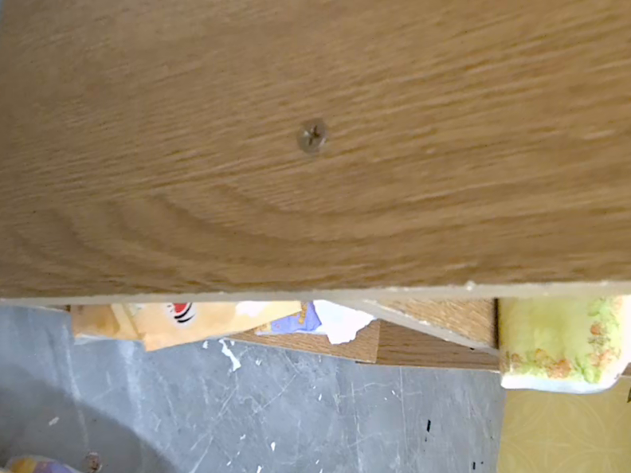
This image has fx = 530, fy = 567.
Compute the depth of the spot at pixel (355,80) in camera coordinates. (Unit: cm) about 12.5 cm
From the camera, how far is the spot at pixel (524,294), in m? about 0.096 m
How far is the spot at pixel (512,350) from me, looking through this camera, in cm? about 21.2 cm
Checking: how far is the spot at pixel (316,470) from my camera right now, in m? about 0.402 m
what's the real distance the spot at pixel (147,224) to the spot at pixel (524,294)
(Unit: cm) about 10.3 cm
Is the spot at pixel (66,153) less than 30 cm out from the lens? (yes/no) yes
